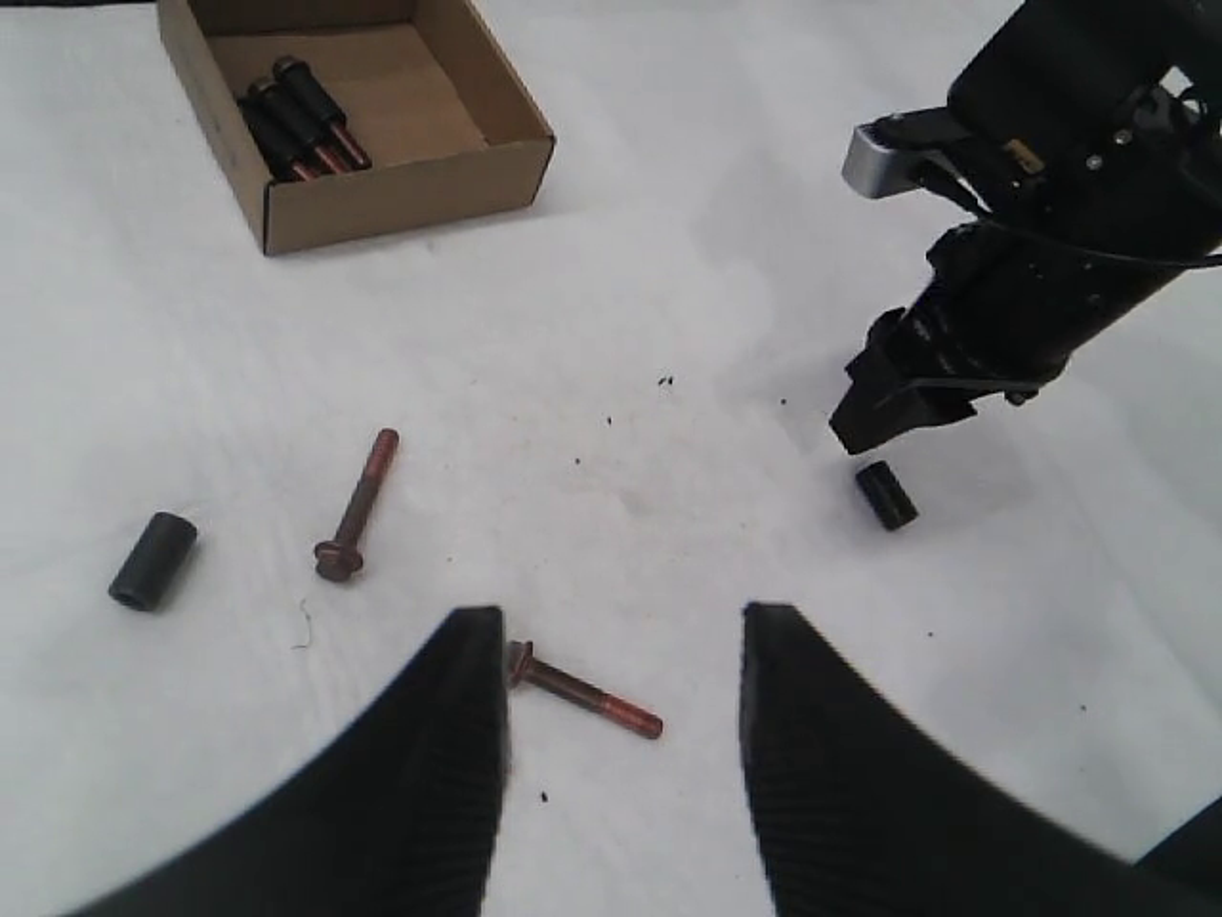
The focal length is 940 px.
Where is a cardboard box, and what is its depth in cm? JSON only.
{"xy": [451, 128], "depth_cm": 53.7}
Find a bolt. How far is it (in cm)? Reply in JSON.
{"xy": [337, 554], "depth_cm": 37.7}
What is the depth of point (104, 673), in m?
0.343
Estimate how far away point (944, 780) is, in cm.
7.7
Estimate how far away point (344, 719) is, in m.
0.362
